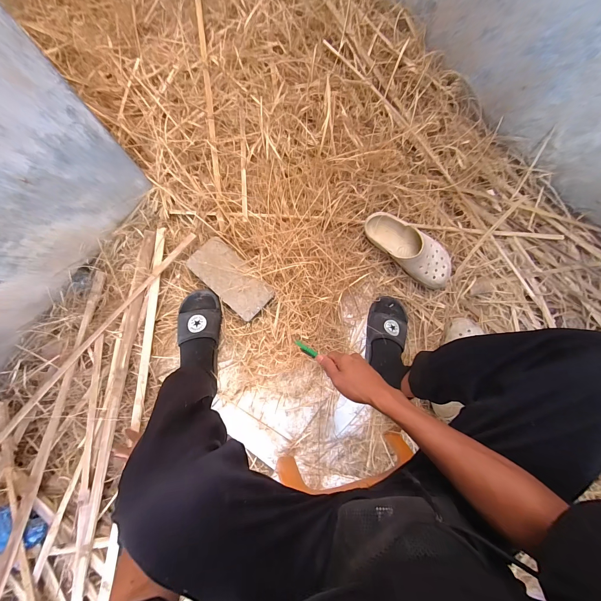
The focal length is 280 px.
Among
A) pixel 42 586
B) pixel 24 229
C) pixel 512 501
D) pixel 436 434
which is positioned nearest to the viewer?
pixel 512 501

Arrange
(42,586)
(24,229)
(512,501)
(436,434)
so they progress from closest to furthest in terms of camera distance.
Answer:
(512,501) → (436,434) → (24,229) → (42,586)

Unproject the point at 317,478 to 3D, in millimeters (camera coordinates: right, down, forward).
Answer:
(43, 461, 724)

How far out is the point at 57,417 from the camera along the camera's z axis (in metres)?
0.641

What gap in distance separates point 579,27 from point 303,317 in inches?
31.91

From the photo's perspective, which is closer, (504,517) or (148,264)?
(504,517)

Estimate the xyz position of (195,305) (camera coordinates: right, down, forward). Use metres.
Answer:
(-0.267, 0.012, 0.709)

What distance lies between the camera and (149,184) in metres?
0.692

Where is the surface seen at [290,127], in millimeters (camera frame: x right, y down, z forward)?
(-27, -464, 747)

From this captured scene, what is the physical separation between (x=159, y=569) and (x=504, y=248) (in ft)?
3.104

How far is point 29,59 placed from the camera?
1.185 feet

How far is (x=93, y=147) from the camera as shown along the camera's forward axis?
0.507 m

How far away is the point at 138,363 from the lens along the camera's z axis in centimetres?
70.0

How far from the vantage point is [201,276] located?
0.692 meters

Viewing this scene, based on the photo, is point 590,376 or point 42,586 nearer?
point 590,376

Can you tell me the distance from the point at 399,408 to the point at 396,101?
746 millimetres

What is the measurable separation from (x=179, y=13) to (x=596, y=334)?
1.150m

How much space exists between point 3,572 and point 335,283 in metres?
0.965

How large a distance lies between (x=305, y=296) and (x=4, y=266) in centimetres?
58.6

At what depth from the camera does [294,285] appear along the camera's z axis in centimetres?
69.6

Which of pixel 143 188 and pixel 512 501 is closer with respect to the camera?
pixel 512 501

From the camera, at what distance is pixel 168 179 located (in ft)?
2.300

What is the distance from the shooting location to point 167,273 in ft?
2.380
